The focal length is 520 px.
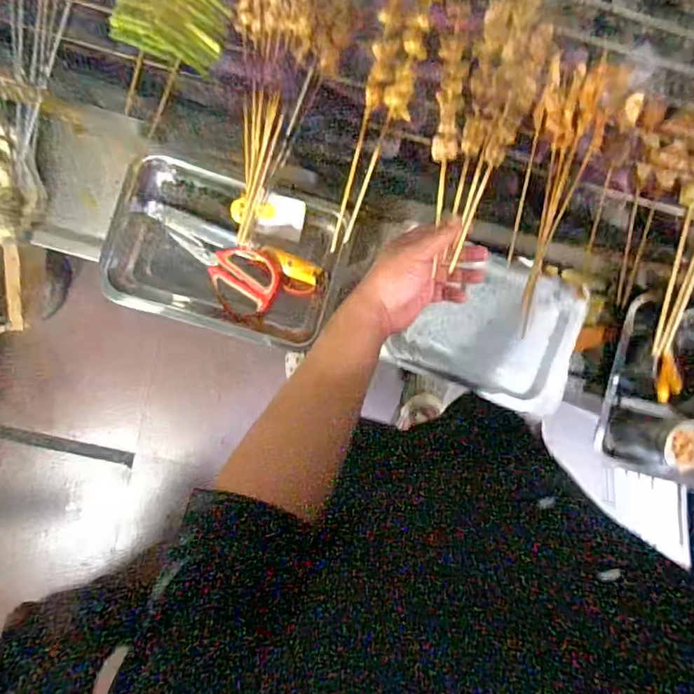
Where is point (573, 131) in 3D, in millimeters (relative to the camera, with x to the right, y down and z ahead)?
(238, -227, 551)

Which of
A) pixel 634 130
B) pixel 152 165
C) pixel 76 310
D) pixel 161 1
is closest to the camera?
pixel 161 1

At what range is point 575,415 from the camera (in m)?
1.357

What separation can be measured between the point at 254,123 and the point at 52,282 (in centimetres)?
105.4

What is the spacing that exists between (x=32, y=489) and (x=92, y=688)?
103.1 cm

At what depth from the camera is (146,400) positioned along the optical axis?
5.148ft

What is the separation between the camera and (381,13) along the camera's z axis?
0.527 m

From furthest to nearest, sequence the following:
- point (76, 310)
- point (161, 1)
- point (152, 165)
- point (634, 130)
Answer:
point (76, 310) > point (152, 165) > point (634, 130) > point (161, 1)

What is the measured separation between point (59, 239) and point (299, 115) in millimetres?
444

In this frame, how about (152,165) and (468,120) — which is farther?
(152,165)

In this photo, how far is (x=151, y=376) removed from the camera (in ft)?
5.187

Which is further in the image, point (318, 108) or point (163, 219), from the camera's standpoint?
point (163, 219)

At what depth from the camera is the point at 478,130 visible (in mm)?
546

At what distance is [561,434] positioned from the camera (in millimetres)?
1366

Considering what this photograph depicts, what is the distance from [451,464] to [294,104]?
1.540 feet

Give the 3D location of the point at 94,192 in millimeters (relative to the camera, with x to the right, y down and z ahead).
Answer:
(-373, -229, 775)

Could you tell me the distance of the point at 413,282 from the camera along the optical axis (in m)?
0.536

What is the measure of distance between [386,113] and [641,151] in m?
0.274

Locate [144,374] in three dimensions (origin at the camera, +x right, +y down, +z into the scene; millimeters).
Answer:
(-608, 83, 1576)

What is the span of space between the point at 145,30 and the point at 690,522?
113.4 cm

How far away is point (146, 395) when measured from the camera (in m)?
1.572

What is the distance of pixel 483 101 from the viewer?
0.543 meters
